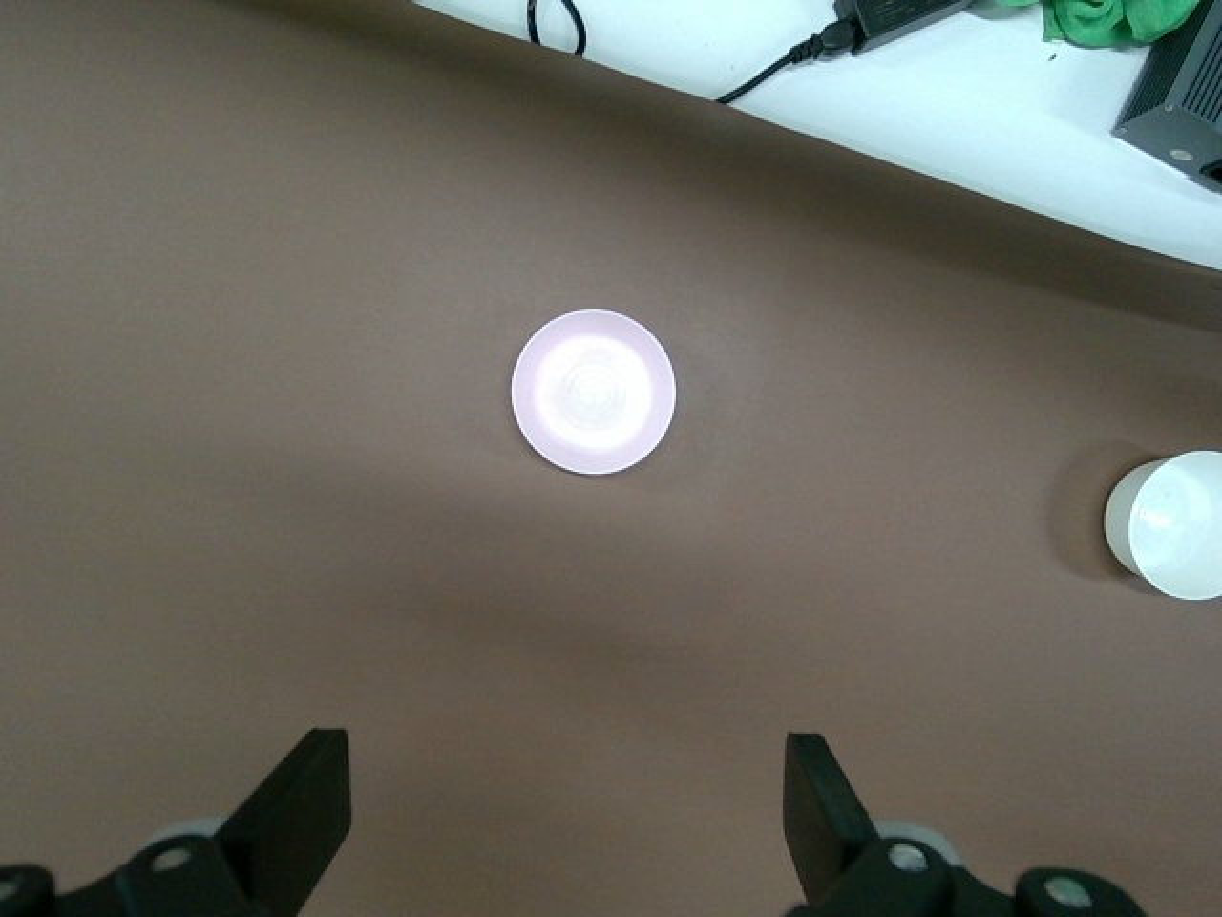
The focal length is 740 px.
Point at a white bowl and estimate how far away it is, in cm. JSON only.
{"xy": [1169, 526], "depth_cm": 60.1}
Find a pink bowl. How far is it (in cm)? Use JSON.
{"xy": [592, 390], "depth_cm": 57.7}
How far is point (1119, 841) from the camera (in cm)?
63.5
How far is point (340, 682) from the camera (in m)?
0.58
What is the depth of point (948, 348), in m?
0.59
